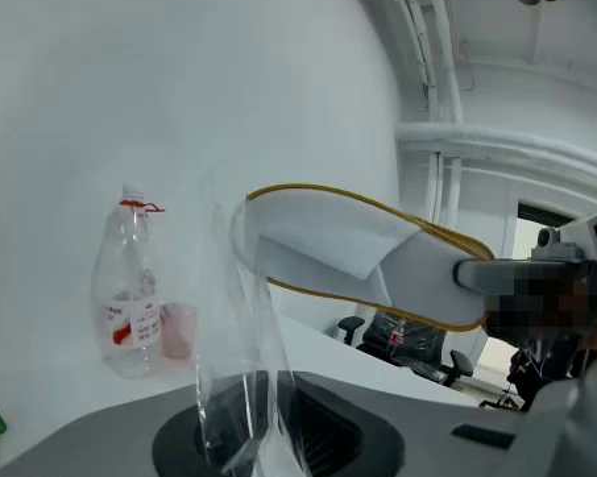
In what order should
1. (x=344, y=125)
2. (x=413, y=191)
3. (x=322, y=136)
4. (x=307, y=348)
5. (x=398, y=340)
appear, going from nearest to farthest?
(x=307, y=348)
(x=322, y=136)
(x=344, y=125)
(x=398, y=340)
(x=413, y=191)

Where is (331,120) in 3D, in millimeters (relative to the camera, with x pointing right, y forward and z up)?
(129, 720, 444)

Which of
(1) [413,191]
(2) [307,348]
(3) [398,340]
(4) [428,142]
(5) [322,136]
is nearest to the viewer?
(2) [307,348]

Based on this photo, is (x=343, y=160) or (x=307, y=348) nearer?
(x=307, y=348)

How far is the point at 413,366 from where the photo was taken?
865 mm

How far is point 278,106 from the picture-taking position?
496mm

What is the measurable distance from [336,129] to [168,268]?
2.490 feet

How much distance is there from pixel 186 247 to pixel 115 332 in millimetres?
197

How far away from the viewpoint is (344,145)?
32.61 inches

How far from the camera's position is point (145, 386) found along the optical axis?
202 millimetres

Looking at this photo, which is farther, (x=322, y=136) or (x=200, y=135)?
(x=322, y=136)

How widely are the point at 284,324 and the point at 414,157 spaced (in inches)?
79.96

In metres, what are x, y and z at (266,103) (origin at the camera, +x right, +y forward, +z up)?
(-0.070, 0.463, 0.343)

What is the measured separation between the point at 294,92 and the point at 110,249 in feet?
1.987

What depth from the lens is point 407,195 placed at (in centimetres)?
190.2

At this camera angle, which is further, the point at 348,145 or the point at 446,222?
the point at 446,222

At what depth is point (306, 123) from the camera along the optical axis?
0.600 m

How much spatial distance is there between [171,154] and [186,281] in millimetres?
241

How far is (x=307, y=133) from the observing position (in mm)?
611

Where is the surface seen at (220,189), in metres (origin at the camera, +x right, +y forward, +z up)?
(-0.158, 0.395, 0.107)

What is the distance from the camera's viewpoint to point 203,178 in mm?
360

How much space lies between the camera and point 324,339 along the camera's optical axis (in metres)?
0.505

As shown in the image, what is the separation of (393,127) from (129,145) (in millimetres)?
1808
